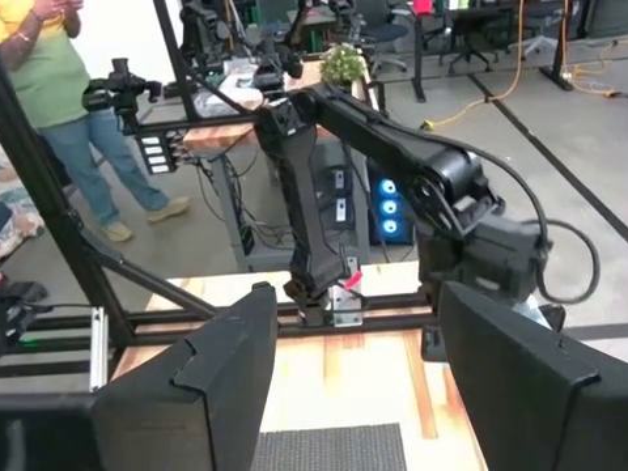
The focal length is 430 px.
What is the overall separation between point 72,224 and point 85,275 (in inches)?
3.93

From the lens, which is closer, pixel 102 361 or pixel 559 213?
pixel 102 361

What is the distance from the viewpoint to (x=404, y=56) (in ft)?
16.794

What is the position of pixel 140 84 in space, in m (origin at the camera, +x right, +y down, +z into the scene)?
(-0.739, -0.645, 1.821)

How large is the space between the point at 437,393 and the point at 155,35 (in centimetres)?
195.2

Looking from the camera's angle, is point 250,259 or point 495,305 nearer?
point 495,305

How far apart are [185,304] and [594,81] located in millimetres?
4740

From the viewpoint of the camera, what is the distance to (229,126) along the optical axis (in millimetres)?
1738

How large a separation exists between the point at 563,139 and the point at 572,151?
215 millimetres

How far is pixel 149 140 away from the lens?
5.873ft

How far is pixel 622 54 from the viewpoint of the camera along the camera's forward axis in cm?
462.7

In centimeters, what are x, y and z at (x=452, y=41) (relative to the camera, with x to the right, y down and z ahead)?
(162.5, -228.6, 490.5)

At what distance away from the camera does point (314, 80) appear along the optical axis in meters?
1.859

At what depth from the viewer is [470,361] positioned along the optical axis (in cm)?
8.9

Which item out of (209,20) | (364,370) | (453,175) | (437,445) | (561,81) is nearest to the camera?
(453,175)

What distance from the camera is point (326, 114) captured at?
1.644 feet

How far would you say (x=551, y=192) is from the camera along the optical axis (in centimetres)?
262.7

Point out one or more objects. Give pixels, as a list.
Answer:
- person (55, 90)
